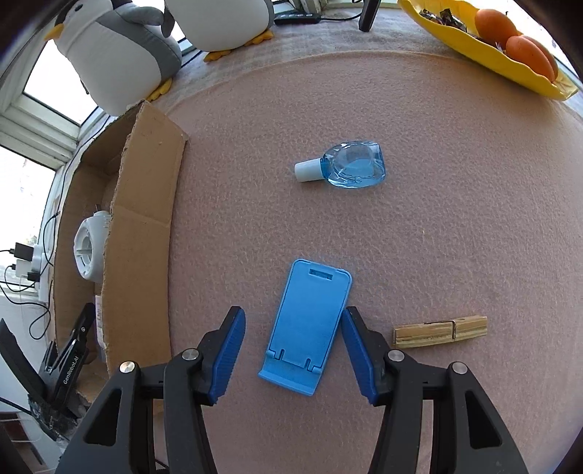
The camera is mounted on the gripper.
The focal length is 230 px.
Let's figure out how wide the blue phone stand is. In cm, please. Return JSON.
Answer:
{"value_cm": 3.5}
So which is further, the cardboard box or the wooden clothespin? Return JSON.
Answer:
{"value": "cardboard box"}
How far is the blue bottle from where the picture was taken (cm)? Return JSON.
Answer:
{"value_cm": 12.2}
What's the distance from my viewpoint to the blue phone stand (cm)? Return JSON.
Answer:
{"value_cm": 12.1}
